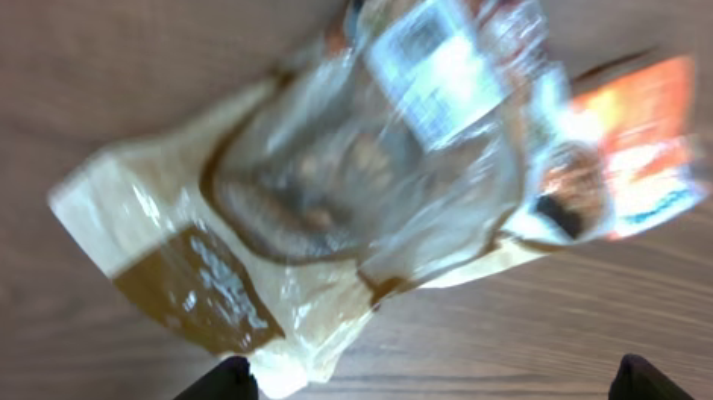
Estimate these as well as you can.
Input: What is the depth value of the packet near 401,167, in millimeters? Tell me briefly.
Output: The camera is separated from the packet near 401,167 by 212 millimeters.
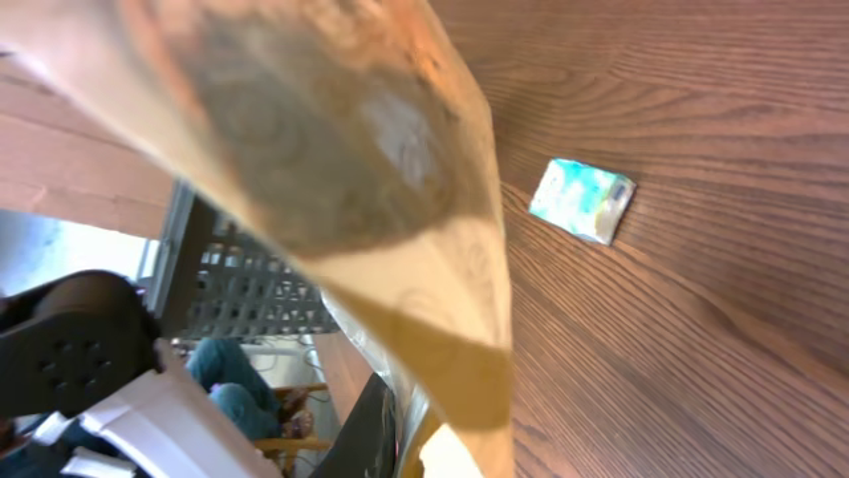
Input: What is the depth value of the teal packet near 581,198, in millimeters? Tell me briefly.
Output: The camera is separated from the teal packet near 581,198 by 337 millimeters.
